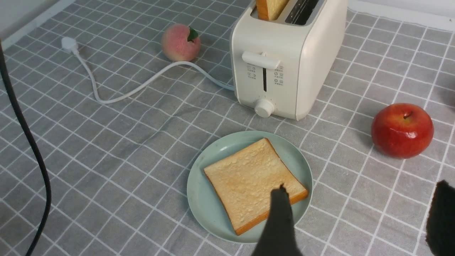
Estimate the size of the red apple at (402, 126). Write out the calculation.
Real span ≈ 7.9 cm
Opposite edges: (402, 103), (402, 158)
Span in the image = 158 - 103 = 55 px
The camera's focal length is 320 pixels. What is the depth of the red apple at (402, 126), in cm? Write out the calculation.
Distance = focal length * real span / span in the image = 320 * 7.9 / 55 = 46.0 cm
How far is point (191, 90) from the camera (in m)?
0.635
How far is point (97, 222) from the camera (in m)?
0.491
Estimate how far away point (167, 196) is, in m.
0.502
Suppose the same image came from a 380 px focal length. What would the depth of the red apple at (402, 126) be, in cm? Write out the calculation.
Distance = focal length * real span / span in the image = 380 * 7.9 / 55 = 54.6 cm
